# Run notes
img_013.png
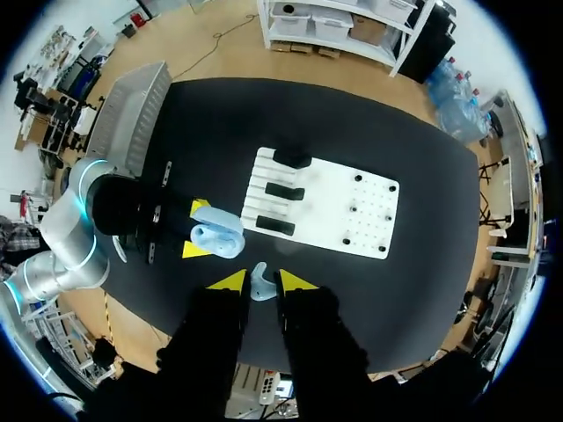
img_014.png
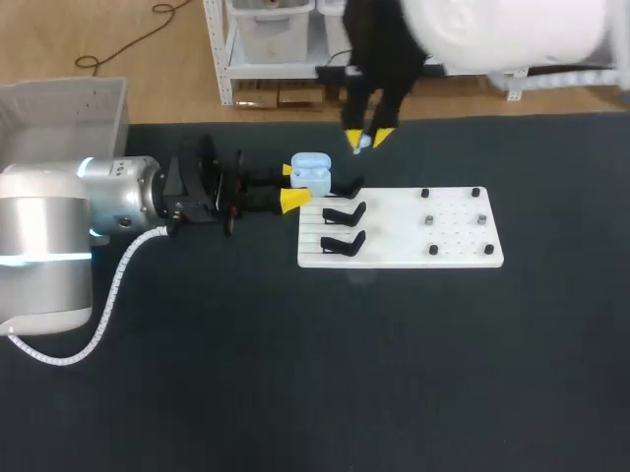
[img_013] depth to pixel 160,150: 38.1 cm.
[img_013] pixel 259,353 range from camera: 31.9 cm.
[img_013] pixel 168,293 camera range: 34.8 cm.
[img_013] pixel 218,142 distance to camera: 36.5 cm.
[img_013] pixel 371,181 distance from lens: 32.2 cm.
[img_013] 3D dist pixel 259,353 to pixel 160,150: 52.9 cm.
